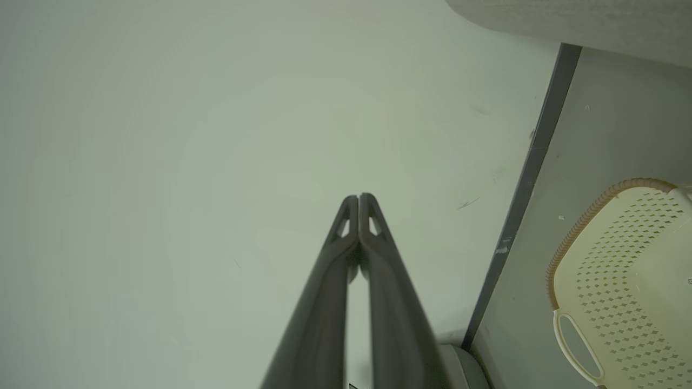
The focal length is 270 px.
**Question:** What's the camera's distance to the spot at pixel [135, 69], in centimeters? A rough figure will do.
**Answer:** Approx. 43 centimeters.

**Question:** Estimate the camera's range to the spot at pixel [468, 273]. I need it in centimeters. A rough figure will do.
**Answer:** Approx. 87 centimeters.

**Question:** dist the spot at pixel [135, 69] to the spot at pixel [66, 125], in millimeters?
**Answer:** Approx. 190 millimeters.

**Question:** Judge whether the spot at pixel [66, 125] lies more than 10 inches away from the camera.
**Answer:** Yes.

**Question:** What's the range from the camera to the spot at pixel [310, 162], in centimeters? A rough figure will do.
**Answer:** Approx. 57 centimeters.

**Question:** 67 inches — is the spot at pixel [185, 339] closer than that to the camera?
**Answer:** Yes.

